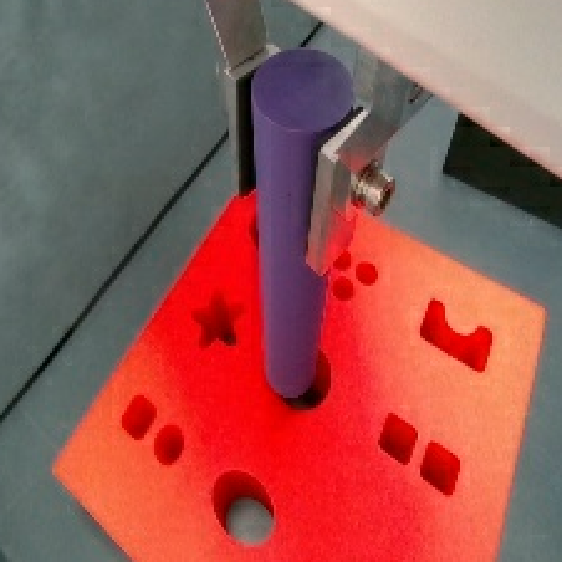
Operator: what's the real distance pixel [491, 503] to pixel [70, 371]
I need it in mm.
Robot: 302 mm
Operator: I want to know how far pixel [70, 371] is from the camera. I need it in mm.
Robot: 308 mm
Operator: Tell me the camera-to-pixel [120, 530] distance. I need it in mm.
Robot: 209 mm
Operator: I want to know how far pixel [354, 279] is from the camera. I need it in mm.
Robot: 278 mm
